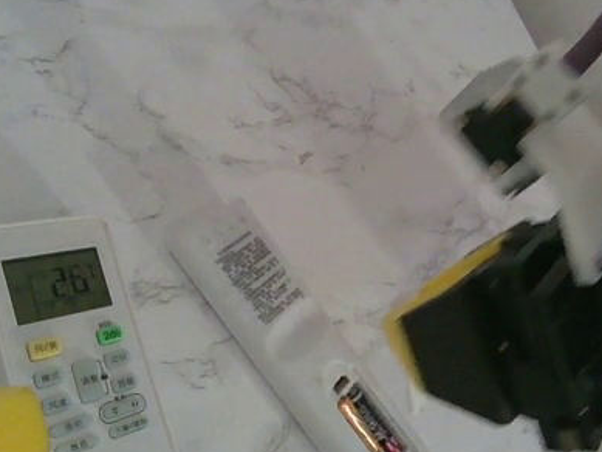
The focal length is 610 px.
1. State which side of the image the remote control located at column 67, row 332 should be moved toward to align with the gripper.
Right.
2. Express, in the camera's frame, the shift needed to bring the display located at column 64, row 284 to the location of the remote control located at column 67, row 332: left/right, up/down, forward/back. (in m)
Right by 0.004 m, down by 0.019 m, back by 0.007 m.
